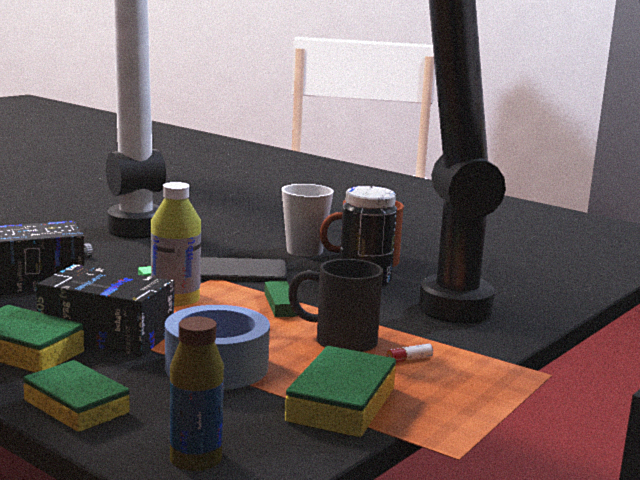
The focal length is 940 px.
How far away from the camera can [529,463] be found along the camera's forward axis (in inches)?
84.66

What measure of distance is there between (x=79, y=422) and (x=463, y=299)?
480 mm

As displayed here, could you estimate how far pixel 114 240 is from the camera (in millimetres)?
1362

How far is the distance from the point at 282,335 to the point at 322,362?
150 millimetres

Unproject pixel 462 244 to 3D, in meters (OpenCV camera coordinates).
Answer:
(0.167, 0.005, 1.103)

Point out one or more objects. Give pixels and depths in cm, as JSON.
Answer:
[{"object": "mug", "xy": [344, 303], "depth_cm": 99.9}, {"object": "jar", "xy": [369, 227], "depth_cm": 119.0}]

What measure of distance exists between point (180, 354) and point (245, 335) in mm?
174

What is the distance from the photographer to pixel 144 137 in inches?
53.43

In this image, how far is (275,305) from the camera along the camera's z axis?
3.602 ft

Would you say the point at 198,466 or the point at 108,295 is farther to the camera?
the point at 108,295

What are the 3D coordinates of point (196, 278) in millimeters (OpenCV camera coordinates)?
(-148, 46, 1129)

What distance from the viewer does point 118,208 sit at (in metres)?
1.398

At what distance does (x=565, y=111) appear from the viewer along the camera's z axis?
3898 millimetres

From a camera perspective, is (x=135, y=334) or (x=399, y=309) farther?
(x=399, y=309)

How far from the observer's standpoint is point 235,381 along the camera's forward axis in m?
0.916

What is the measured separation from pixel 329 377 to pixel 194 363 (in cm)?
17.1

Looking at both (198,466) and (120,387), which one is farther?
(120,387)

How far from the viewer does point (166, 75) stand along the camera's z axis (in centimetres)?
405.0
